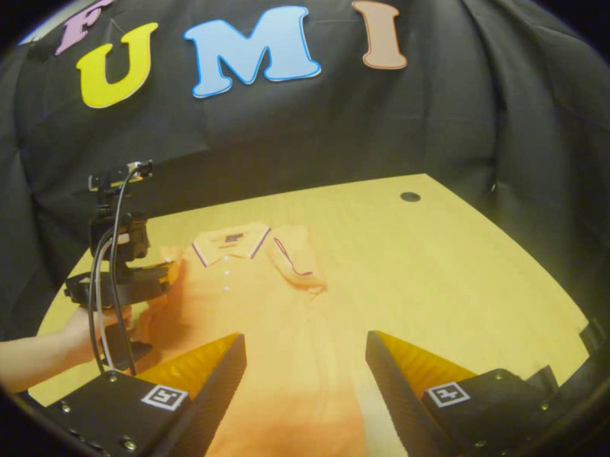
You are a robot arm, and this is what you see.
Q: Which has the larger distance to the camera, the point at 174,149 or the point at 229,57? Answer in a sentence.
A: When the point at 174,149 and the point at 229,57 are compared by camera distance, the farther is the point at 174,149.
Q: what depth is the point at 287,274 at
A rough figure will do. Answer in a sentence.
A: The camera sees the point at 287,274 at a depth of 39 cm.
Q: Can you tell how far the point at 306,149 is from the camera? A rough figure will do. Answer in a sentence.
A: The camera sees the point at 306,149 at a depth of 64 cm.
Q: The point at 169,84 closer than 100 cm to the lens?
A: Yes.
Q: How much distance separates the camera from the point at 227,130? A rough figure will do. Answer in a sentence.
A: Seen from the camera, the point at 227,130 lies at a depth of 58 cm.
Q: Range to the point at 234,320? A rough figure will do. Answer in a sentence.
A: The point at 234,320 sits 32 cm from the camera.
